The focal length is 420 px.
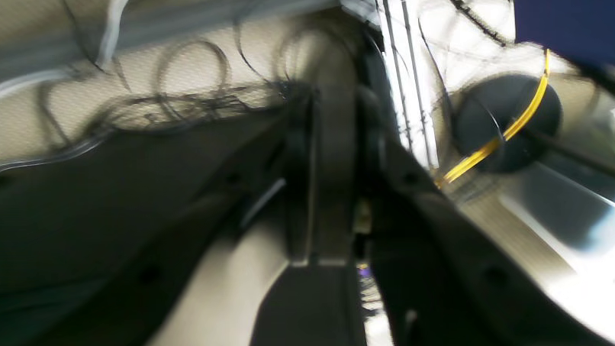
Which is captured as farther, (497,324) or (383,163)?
(383,163)

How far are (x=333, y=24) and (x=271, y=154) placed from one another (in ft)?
1.12

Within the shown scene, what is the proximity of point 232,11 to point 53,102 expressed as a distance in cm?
20.2

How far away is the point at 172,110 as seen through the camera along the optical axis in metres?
0.43

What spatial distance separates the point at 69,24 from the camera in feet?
1.29

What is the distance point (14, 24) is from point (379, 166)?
44.0 centimetres

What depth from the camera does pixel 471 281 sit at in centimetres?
6.1

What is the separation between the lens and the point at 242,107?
0.43 metres

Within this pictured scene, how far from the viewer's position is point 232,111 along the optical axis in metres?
0.43

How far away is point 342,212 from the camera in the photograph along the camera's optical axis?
96mm

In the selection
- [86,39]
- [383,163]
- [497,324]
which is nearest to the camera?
[497,324]

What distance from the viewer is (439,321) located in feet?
0.23

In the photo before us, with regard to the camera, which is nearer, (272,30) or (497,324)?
(497,324)

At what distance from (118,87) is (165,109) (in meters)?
0.05

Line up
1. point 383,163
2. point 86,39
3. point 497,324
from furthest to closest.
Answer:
point 86,39
point 383,163
point 497,324

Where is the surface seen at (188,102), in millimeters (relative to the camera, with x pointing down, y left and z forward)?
(-72, 120, 424)

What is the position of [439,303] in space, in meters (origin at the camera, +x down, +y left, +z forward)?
(0.021, -0.022, 0.068)

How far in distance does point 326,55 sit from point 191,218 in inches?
14.26

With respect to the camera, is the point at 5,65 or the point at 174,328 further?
the point at 5,65

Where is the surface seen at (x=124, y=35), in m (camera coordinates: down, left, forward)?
(-0.133, 0.176, 0.399)

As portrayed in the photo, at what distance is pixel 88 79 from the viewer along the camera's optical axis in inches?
16.25

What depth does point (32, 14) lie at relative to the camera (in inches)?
15.23

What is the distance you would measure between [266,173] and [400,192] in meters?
0.03
